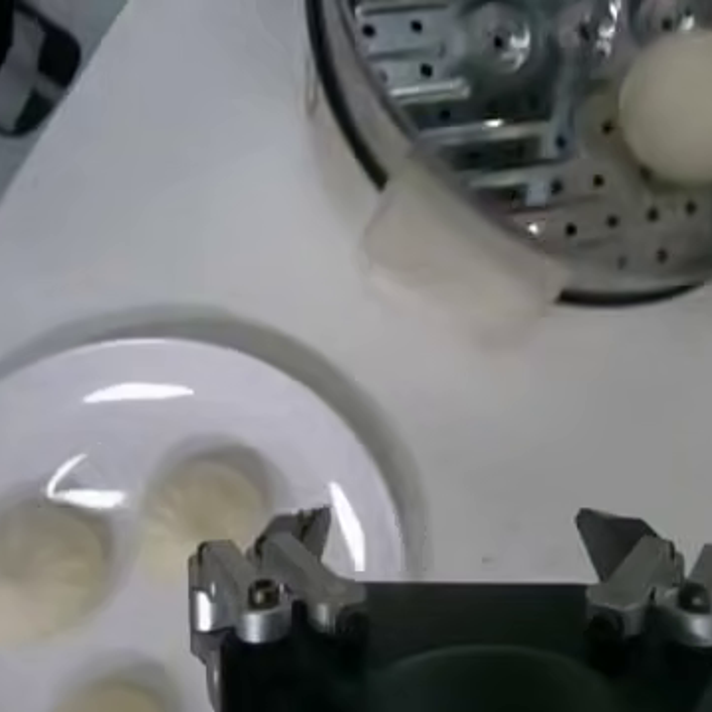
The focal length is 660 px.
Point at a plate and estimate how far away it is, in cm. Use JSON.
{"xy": [90, 421], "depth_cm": 40.8}
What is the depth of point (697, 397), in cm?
51.6
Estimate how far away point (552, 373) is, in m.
0.490
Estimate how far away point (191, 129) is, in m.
0.447
